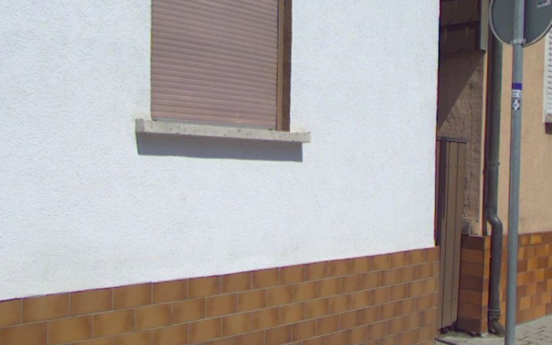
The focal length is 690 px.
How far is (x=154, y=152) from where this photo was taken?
143 inches

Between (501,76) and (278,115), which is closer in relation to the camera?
(278,115)

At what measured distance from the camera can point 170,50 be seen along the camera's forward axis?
378 centimetres

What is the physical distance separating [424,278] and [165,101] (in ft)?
9.07

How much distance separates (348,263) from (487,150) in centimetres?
224

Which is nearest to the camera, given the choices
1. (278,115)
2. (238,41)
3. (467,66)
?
(238,41)

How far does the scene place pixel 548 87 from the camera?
286 inches

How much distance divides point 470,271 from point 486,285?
0.19 m

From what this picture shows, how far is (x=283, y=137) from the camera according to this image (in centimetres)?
428

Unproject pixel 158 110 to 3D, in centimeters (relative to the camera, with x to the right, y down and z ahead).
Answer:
(-65, -32, 374)

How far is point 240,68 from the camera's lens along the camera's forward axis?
417 centimetres

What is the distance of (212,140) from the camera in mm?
3936

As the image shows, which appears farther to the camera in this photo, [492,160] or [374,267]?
[492,160]

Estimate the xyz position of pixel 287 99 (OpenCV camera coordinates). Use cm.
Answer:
(6, -45, 443)

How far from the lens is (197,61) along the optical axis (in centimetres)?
393

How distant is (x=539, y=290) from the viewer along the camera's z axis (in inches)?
278

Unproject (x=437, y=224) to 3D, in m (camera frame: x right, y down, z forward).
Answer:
(1.39, 0.43, 6.00)

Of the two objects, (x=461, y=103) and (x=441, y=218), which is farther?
(x=461, y=103)

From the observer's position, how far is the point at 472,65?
642 cm

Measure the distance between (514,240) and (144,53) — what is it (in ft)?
14.3

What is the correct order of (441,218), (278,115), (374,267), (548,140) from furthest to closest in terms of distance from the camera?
(548,140) > (441,218) > (374,267) > (278,115)

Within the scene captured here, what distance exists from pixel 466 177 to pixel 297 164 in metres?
2.50

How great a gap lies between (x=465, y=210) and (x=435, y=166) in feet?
3.02
